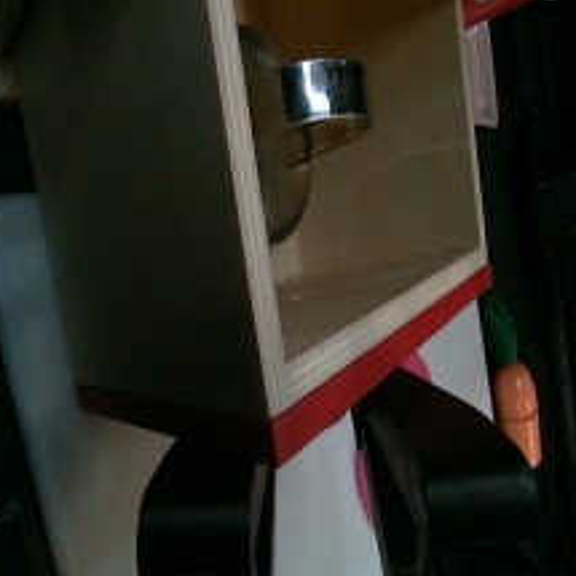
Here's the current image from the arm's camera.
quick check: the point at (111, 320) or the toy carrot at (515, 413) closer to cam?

point at (111, 320)

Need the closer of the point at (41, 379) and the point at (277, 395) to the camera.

point at (277, 395)

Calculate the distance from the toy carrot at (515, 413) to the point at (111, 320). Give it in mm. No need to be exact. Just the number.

392

